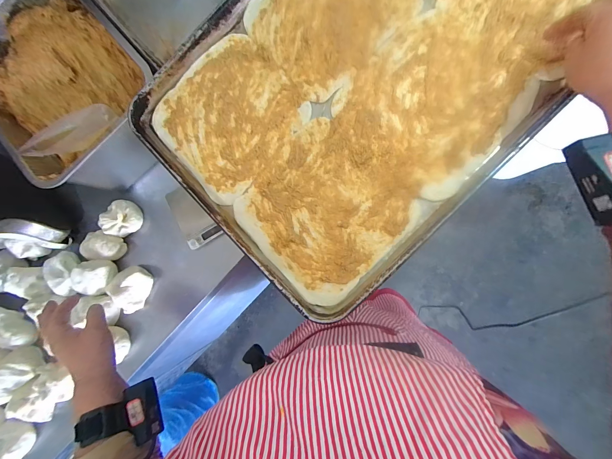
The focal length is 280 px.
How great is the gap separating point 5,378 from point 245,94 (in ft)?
2.185

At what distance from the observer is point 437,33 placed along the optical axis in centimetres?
35.8

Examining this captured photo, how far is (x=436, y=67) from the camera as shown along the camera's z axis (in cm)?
35.7

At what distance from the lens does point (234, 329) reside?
1275 mm

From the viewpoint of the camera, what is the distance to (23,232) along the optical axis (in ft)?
1.575

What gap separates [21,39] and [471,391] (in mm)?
838

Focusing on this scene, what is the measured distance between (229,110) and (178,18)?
0.225m

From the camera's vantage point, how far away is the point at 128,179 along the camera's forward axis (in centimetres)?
60.9

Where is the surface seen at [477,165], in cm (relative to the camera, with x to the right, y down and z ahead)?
(20.8, -7.8, 34.0)

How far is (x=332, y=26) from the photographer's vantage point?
1.242 ft

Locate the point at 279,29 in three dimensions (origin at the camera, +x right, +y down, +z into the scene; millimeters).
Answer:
(-36, -277, 386)

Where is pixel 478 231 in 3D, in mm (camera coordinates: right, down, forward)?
(721, 6, 1171)

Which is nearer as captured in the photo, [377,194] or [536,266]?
[377,194]

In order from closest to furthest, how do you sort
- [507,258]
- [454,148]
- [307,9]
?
[454,148] < [307,9] < [507,258]

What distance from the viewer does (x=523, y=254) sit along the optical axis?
3.881 ft

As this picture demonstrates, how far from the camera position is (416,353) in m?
0.321

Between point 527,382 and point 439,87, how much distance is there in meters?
1.275

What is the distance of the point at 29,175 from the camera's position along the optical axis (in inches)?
17.79

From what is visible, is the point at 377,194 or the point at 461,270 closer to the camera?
the point at 377,194

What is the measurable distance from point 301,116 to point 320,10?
15.2 centimetres

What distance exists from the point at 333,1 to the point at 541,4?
0.258m

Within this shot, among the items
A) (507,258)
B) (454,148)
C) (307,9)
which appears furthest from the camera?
(507,258)
